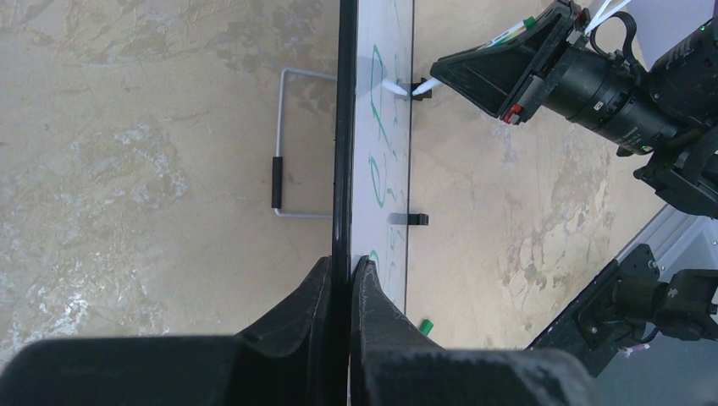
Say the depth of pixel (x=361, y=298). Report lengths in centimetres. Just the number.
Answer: 10.1
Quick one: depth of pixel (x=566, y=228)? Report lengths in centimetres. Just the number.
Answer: 54.1
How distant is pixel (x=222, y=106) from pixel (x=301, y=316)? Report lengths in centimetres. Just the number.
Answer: 31.9
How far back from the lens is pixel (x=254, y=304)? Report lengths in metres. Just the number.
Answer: 0.365
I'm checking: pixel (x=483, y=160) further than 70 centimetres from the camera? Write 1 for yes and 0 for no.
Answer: 0
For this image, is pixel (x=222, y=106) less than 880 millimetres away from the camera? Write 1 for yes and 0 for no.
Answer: 1
